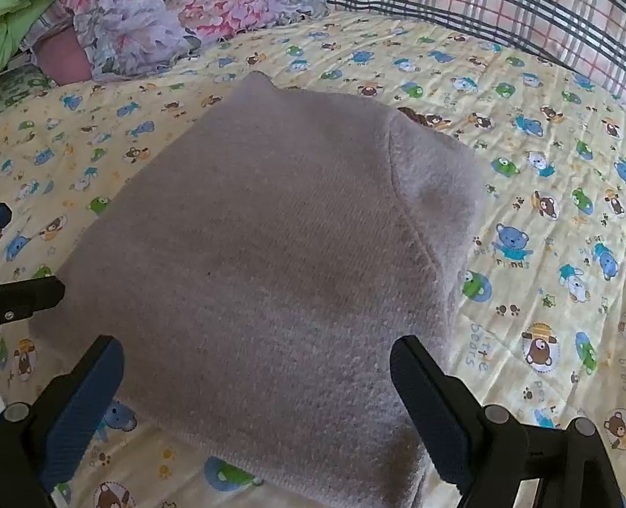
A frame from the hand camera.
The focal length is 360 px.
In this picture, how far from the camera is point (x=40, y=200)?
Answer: around 26.7 centimetres
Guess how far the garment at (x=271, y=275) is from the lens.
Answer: around 15.9 centimetres
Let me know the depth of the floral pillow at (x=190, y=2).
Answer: around 44.4 centimetres
